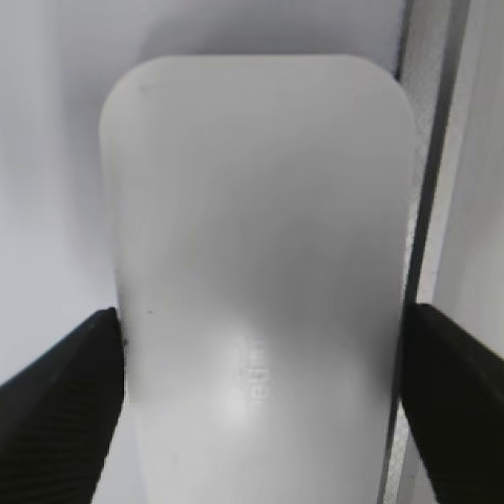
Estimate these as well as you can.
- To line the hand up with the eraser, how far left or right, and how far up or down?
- Move 0.0 cm to the left and 2.4 cm up.
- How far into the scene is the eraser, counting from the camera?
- The depth is 10.6 cm.
